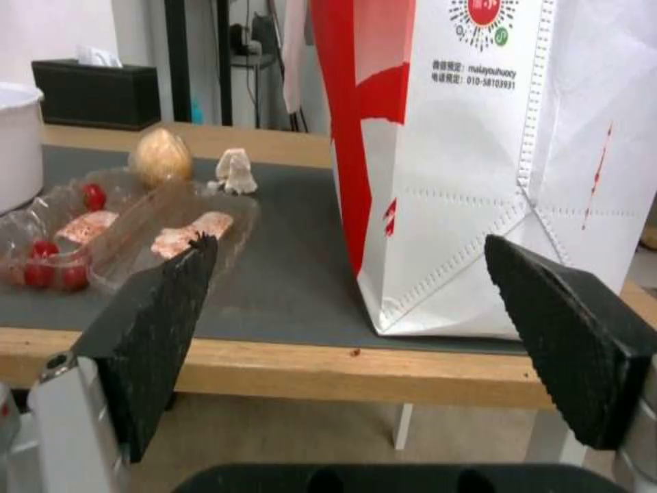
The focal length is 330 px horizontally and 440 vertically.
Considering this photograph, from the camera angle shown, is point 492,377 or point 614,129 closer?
point 614,129

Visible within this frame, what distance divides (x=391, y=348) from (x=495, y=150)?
0.472 ft

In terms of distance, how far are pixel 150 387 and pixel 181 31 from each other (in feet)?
3.36

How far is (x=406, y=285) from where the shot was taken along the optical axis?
27.8cm

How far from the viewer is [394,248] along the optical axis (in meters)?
0.27

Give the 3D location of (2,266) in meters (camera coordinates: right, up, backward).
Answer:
(-0.281, -0.014, -0.282)

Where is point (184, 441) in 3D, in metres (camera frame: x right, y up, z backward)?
(-0.478, -0.484, -1.084)

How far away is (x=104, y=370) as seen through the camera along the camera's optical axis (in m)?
0.07

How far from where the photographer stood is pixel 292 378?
26.4 centimetres

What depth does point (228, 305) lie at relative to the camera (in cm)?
30.3

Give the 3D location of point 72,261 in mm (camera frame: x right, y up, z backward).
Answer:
(-221, -11, -282)

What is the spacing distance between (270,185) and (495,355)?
371 mm

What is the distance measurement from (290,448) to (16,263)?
0.97 m

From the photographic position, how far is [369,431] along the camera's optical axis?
3.878 feet

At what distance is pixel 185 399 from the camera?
3.948ft

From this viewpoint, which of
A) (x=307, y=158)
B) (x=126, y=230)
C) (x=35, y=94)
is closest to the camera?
(x=126, y=230)

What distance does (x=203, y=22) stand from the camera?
4.019ft

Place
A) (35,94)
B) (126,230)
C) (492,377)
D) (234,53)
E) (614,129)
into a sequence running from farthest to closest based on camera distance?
1. (234,53)
2. (35,94)
3. (126,230)
4. (492,377)
5. (614,129)

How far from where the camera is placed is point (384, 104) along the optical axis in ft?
0.81

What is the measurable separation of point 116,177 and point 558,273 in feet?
1.63

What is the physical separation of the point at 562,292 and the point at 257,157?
24.42 inches

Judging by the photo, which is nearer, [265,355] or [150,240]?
[265,355]

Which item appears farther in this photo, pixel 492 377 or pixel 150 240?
pixel 150 240
